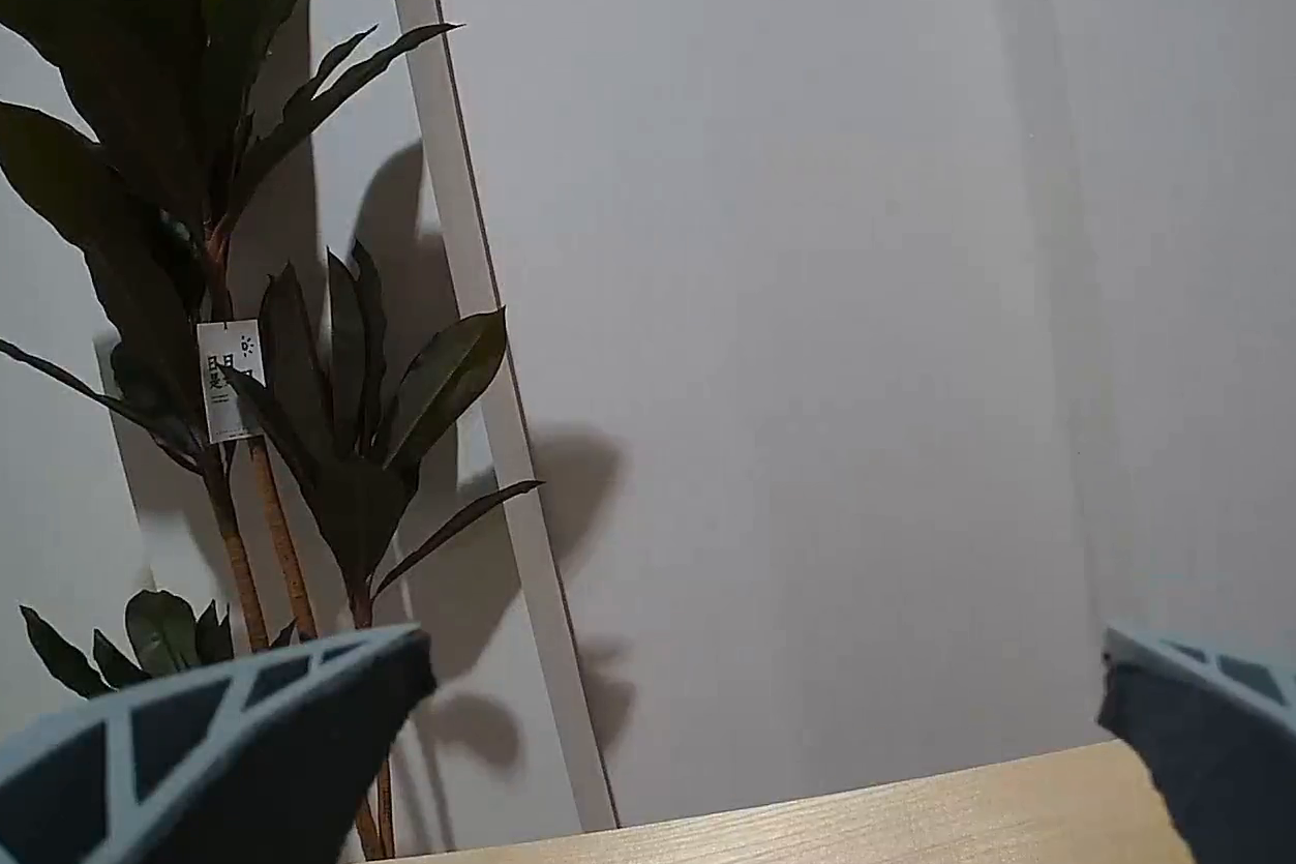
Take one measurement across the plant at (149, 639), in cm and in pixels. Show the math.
Real size ≈ 21.0 cm
Endpoints: (37, 654), (231, 629)
Apparent size = √((231 - 37)² + (654 - 629)²) = 196 px
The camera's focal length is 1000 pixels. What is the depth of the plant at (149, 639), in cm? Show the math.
Distance from the camera = focal length × real size / apparent size = 1000 × 21.0 / 196 = 107.1 cm
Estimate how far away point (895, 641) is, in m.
1.53
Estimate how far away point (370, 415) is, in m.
1.17
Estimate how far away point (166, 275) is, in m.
0.99
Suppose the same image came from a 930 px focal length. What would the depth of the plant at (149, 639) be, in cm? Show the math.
Distance from the camera = focal length × real size / apparent size = 930 × 21.0 / 196 = 99.6 cm
